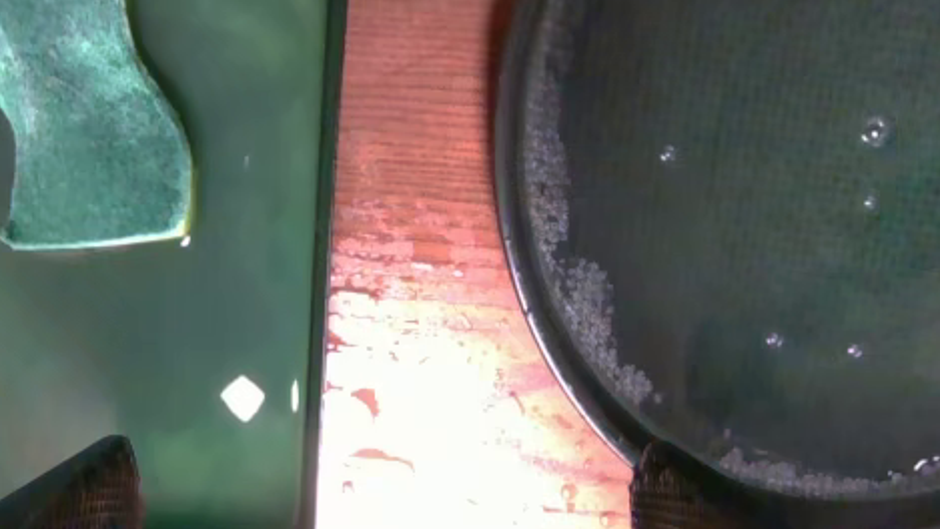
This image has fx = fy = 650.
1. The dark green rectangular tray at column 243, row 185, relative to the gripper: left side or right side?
left
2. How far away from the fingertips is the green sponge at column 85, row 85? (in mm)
190 mm
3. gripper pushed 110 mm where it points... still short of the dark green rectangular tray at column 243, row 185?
yes
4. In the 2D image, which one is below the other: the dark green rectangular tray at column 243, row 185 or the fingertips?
the fingertips
